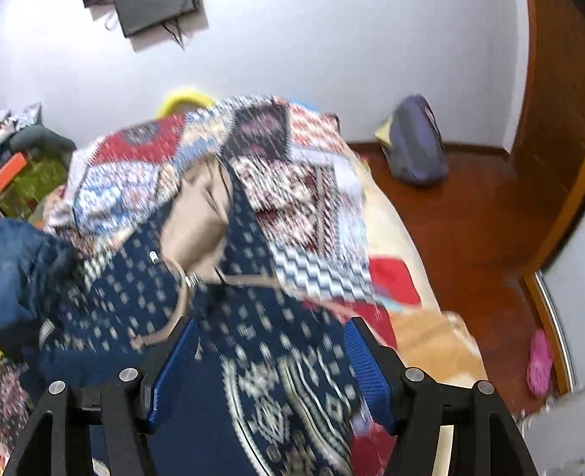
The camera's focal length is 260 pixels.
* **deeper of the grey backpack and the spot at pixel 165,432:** The grey backpack
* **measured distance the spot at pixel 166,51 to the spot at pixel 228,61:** 324mm
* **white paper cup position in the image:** No white paper cup in view
